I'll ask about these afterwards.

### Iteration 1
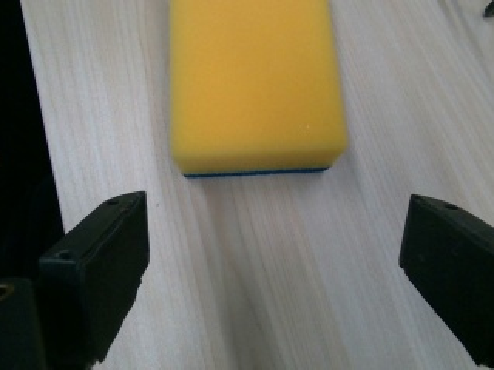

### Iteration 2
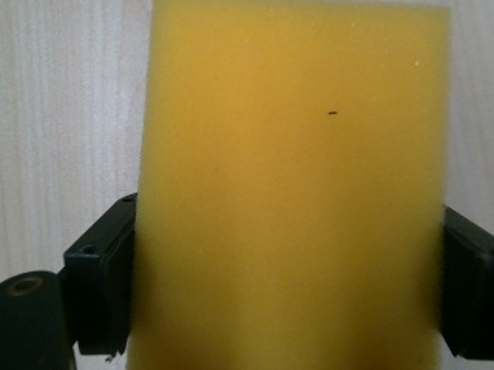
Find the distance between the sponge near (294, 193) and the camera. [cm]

6.2 cm.

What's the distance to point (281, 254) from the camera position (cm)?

6.2 cm.

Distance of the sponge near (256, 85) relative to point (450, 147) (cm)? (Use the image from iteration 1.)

10.6 cm.

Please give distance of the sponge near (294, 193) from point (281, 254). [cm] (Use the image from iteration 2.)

1.2 cm.

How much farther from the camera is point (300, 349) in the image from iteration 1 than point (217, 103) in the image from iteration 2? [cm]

8.4 cm.

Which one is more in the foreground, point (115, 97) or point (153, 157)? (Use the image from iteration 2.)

Point (153, 157).

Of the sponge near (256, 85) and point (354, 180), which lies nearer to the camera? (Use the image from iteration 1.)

The sponge near (256, 85).

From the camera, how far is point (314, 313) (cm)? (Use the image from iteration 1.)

15.0 cm.

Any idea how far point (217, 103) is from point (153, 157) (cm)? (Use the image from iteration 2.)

1.6 cm.

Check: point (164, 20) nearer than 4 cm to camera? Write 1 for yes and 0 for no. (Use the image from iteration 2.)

0

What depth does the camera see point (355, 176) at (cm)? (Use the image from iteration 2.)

6.3 cm.

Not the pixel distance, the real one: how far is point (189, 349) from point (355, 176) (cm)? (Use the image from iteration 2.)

4.6 cm.

